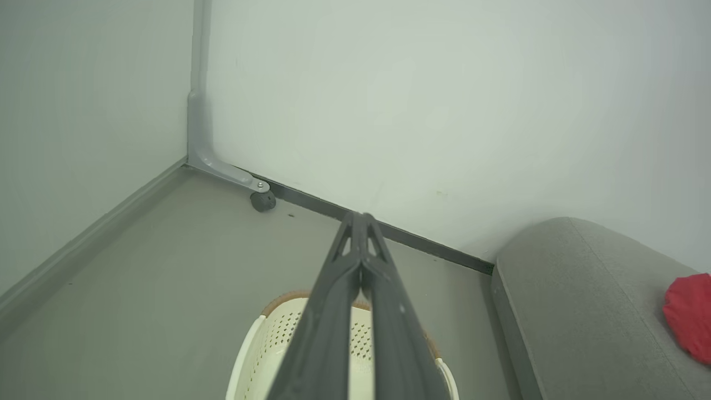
* **3D distance between the basket seen at (278, 339) and pixel (434, 110):** 0.561 m.
* **lens-to-pixel (434, 110) distance:** 0.601 m.
* **est. distance pixel (446, 286) to pixel (639, 135):** 0.578 m.
* **sensor-to-pixel (639, 135) distance:** 0.567 m.
* **pixel (165, 74) to pixel (582, 29) dist:** 0.780 m.
* **the basket seen at (278, 339) depth:** 0.464 m.
* **which farther pixel (446, 286) vs pixel (165, 74):** Pixel (446, 286).
* **pixel (170, 86) depth estimate:** 0.521 m.
